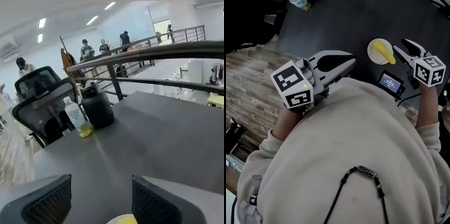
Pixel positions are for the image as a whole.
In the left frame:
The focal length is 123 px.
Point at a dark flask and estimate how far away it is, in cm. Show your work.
Pixel: (98, 107)
Opposite edges: (86, 86), (106, 126)
Size in the image = √((106 - 86)² + (126 - 86)²) = 45 px
Real size ≈ 20.6 cm
Distance = focal length · real size / size in the image = 123 · 20.6 / 45 = 56.3 cm
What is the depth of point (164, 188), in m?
0.066
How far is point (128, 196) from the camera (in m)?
0.295
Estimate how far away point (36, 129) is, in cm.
91.3
